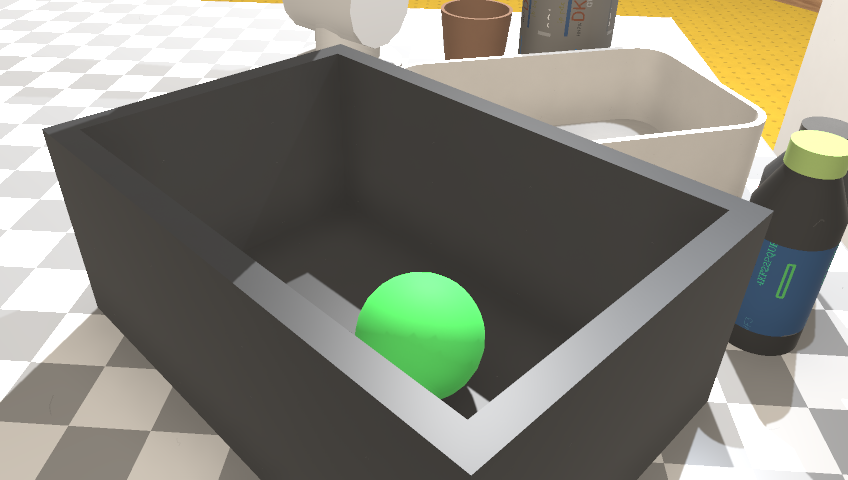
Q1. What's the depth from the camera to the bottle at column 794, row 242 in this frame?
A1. approximately 14.4 inches

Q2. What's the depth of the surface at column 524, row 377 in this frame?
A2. approximately 8.8 inches

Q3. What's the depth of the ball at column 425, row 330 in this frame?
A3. approximately 13.0 inches

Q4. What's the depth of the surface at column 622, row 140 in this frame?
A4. approximately 18.7 inches

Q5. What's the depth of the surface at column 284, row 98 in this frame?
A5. approximately 17.8 inches

